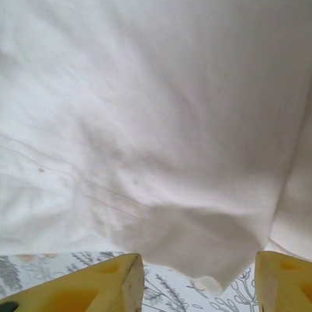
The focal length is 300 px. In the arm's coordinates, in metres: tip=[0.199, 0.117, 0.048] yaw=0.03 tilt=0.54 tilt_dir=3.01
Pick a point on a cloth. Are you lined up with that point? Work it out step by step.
Cloth: pixel (209, 260)
Spot straight below the gripper: (243, 212)
Offset right in the picture ≈ -0.011 m
Offset up in the picture ≈ -0.022 m
Picture right, in the arm's axes = (cos(yaw), sin(yaw)) = (cos(0.03), sin(0.03)) = (1.000, 0.030)
Picture up, in the arm's axes = (-sin(yaw), cos(yaw)) = (-0.030, 1.000)
Move = offset right × picture right + offset up × picture up = -0.011 × (1.000, 0.030) + (-0.022) × (-0.030, 1.000) = (-0.010, -0.022) m
New position = tip + move = (0.199, 0.117) + (-0.010, -0.022) = (0.189, 0.095) m
Length of the move = √((-0.010)² + (-0.022)²) = 0.024 m
Lined up (within 0.02 m)? 0.024 ≥ 0.02, so no
